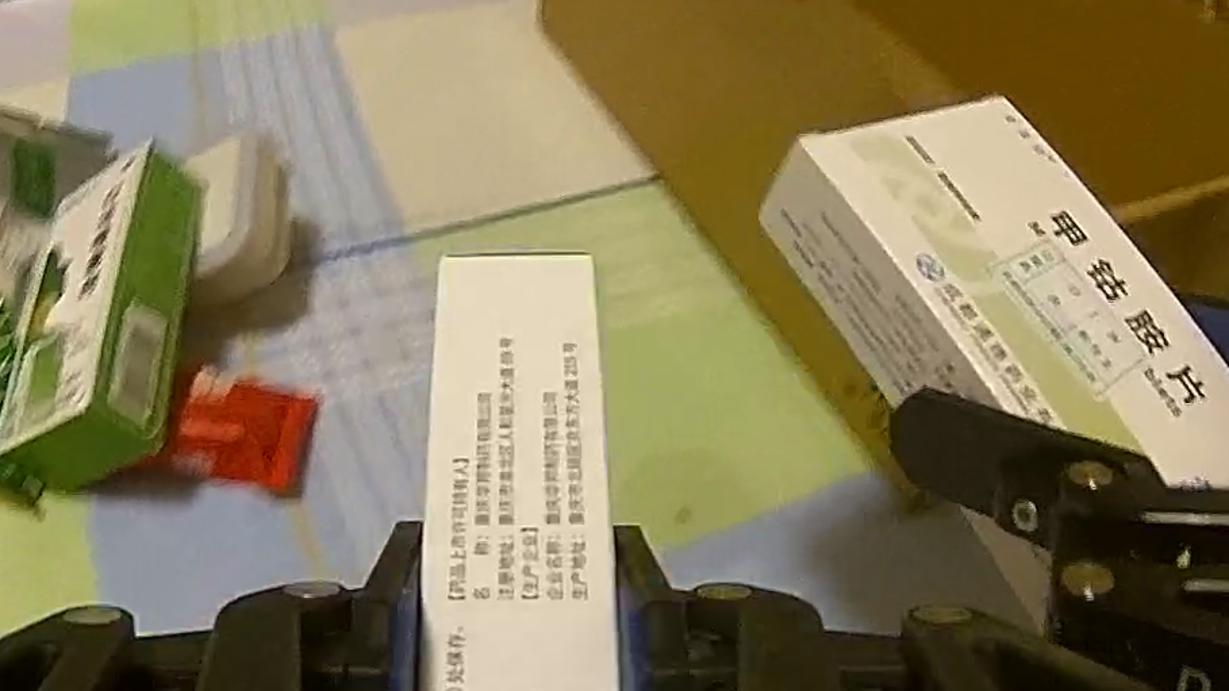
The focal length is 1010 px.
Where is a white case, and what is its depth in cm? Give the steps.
Location: (253, 227)
Edge pixels: (232, 135), (249, 298)
Size in the image = √((249 − 232)² + (298 − 135)²) = 164 px
Actual size ≈ 6.1 cm
Depth = focal length × actual size / size in the image = 1010 × 6.1 / 164 = 37.6 cm
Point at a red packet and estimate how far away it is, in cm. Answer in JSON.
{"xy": [246, 430], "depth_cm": 31.6}
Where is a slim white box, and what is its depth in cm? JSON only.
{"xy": [519, 471], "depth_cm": 14.3}
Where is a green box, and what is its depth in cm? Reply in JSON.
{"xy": [111, 322], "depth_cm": 29.3}
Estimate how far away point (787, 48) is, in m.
0.323
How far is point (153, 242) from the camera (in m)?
0.322
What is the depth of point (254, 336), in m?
0.368
